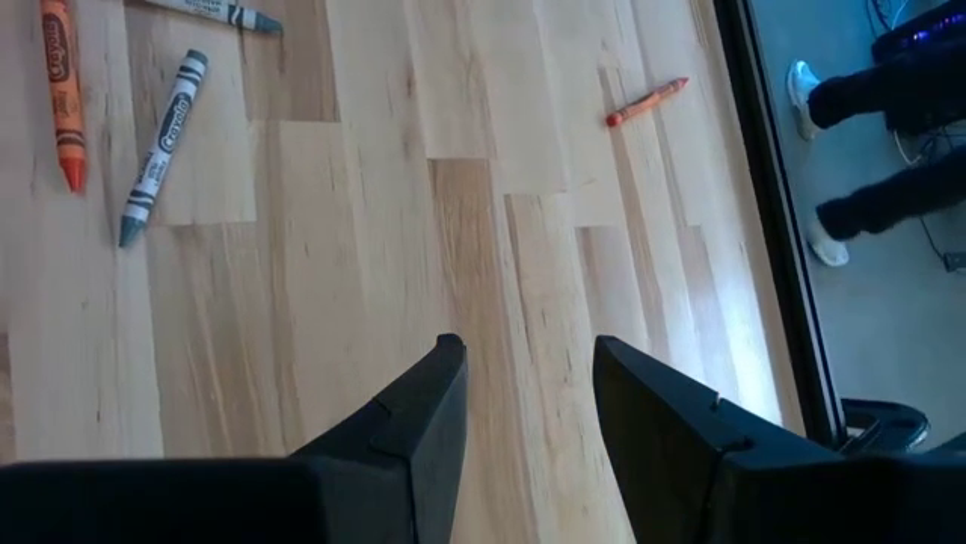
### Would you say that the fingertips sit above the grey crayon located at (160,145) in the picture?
No

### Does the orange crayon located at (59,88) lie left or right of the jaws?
Left

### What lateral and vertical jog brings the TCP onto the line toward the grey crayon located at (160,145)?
Left: 6.0 inches, then up: 1.3 inches

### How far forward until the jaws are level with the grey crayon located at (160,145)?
4.6 inches

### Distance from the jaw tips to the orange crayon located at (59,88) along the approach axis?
4.3 inches

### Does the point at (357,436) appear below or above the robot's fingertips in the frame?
Below

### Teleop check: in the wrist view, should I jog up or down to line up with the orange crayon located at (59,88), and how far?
Up: 2.2 inches

